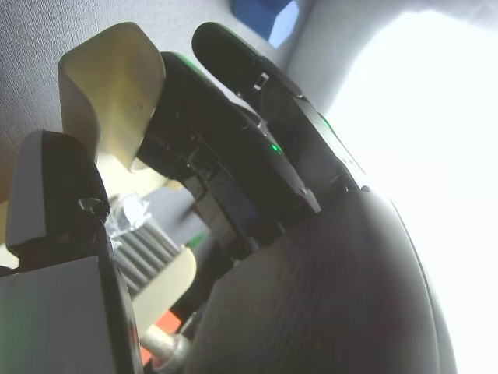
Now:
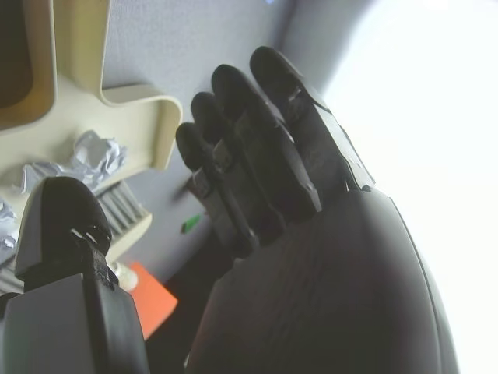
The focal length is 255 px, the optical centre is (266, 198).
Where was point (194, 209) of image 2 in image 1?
[198, 228]
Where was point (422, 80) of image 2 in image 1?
[422, 109]
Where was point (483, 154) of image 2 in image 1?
[483, 180]
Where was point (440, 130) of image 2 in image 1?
[441, 156]
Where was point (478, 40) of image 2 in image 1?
[475, 74]
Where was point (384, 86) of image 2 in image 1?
[384, 114]
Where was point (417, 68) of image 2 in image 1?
[417, 98]
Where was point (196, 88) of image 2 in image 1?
hidden
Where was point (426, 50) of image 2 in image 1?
[425, 81]
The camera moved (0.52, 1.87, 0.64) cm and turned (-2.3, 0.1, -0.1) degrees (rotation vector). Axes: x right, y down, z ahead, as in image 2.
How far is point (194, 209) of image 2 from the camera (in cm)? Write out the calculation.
Match in image 1: (198, 228)
Lens distortion: small
With the camera's turn undone = (198, 228) rotated by (2.3, -0.1, 0.1) degrees = (198, 218)
Disparity in y = 218 − 209 = 9 px, too small to triangulate
Depth ≈ 51.8 cm
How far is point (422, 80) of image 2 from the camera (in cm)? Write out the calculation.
Match in image 1: (422, 109)
Lens distortion: small
With the camera's turn undone = (422, 109) rotated by (2.3, -0.1, 0.1) degrees = (424, 98)
Disparity in y = 98 − 80 = 18 px
Pixels from centre = 98 − 198 = -100 px
Depth = (focal length × move down − pixels from centre × move ahead) ÷ disparity = (255 × 1.87 − (-100) × 0.64) ÷ 18 = (476.85 − (-64)) ÷ 18 = 540.85 ÷ 18 = 30.0 cm
